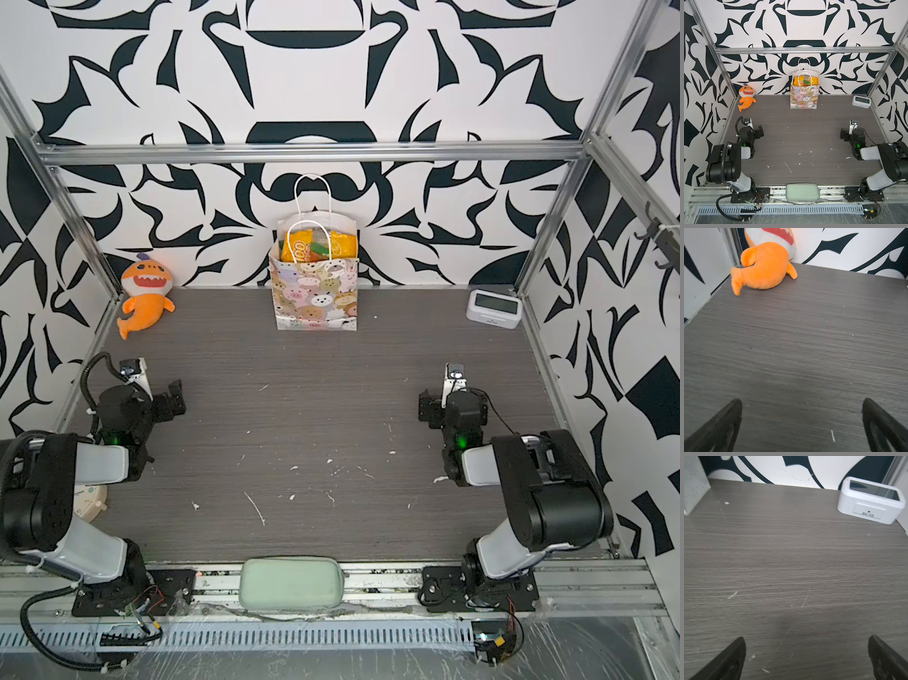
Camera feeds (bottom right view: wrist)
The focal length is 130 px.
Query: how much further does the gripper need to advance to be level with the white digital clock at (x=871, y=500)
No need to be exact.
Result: 23 cm
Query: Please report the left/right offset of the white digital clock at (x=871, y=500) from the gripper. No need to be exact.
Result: Right: 14 cm
